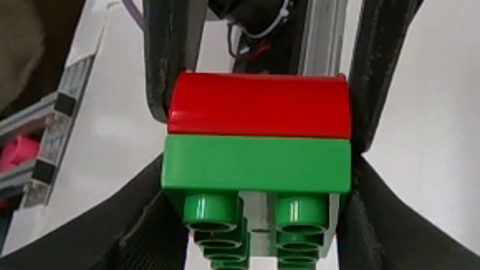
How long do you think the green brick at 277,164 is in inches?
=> around 1.2 in
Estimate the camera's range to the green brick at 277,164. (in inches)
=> around 4.3 in
